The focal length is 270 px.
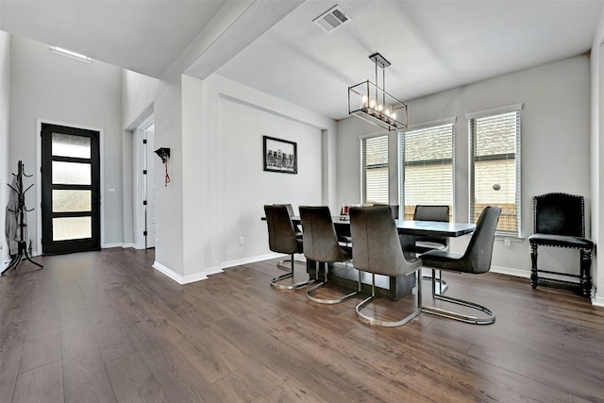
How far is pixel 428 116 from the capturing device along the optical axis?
14.9 ft

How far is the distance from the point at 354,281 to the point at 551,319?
5.56 ft

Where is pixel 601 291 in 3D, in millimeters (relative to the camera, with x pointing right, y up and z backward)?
(2826, -846, -2518)

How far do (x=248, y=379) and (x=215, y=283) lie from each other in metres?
1.96

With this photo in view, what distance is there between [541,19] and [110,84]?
7.40 m

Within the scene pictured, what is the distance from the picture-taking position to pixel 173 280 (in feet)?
11.3

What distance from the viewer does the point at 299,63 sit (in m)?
3.52

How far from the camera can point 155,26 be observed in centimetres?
267

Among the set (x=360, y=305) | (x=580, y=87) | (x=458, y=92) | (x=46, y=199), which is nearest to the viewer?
(x=360, y=305)

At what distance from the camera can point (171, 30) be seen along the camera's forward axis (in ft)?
9.00

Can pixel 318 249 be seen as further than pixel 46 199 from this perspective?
No

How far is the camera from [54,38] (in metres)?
2.76

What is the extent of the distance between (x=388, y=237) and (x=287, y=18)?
90.8 inches

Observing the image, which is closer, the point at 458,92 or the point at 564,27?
the point at 564,27

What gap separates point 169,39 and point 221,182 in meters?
1.91

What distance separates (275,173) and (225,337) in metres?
3.30

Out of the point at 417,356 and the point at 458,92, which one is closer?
the point at 417,356

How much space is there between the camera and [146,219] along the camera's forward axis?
18.9 feet

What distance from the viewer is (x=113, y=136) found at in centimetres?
593

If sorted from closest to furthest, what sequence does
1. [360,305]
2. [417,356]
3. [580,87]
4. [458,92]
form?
[417,356]
[360,305]
[580,87]
[458,92]

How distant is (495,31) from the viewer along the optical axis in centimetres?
278

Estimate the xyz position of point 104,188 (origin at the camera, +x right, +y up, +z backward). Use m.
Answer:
(-4.29, 0.29, -5.79)

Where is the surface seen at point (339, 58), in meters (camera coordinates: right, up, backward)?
(0.47, 1.80, -3.36)
